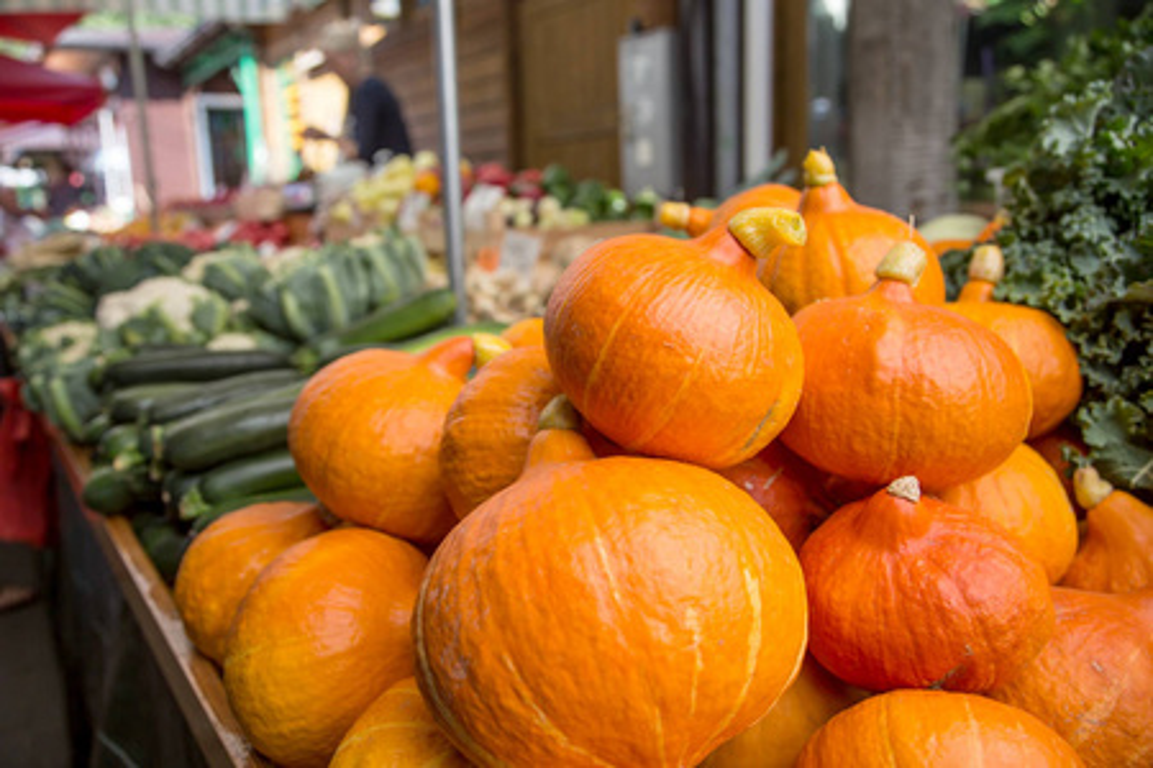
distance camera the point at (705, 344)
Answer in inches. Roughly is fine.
29 inches
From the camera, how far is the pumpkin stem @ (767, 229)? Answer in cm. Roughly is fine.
76 centimetres
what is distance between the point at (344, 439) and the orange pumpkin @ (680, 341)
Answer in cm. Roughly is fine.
30 centimetres
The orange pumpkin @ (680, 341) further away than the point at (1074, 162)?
No
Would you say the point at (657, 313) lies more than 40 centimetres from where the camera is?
Yes
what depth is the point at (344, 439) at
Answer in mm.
896 millimetres
